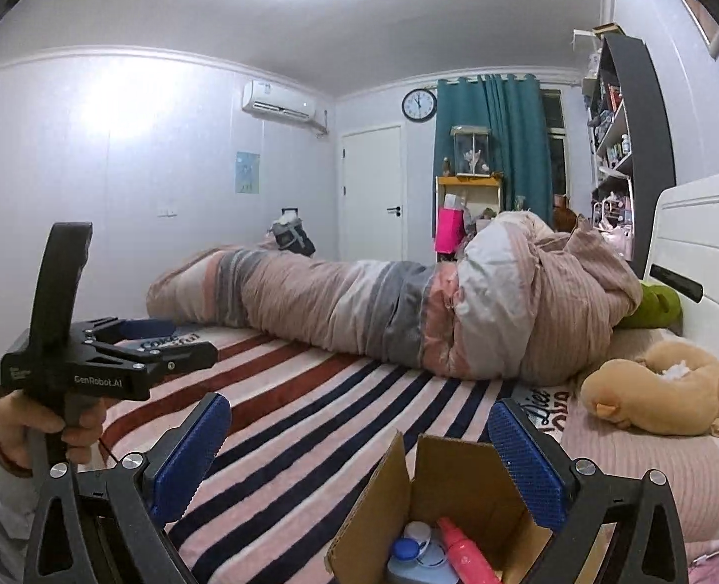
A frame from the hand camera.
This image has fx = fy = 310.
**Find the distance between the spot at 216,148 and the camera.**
236.6cm

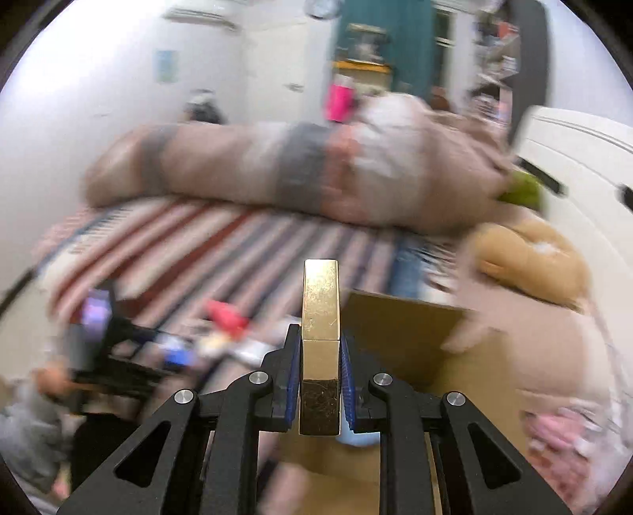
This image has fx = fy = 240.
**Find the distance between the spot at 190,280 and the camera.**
45.9cm

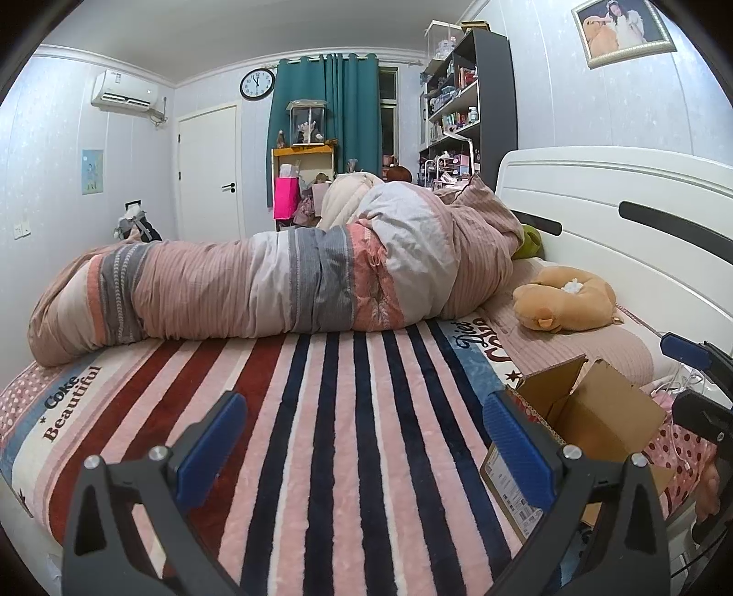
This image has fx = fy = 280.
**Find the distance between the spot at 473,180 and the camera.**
69.3cm

